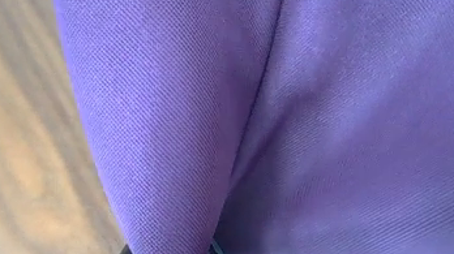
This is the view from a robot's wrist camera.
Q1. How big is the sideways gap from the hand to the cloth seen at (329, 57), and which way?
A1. Right: 33 mm

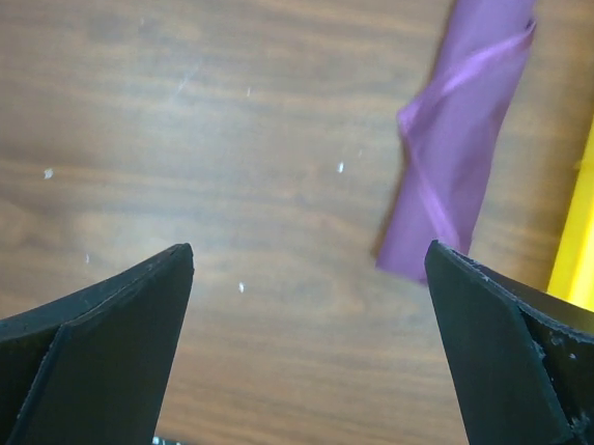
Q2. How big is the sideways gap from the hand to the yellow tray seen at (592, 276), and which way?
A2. Right: 197 mm

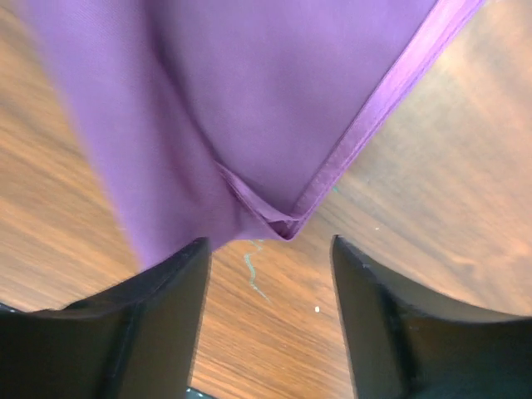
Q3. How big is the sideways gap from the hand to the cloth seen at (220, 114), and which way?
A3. Left: 22 mm

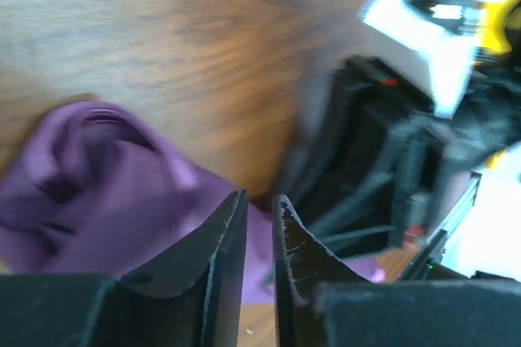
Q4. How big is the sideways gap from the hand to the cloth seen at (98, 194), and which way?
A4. Left: 56 mm

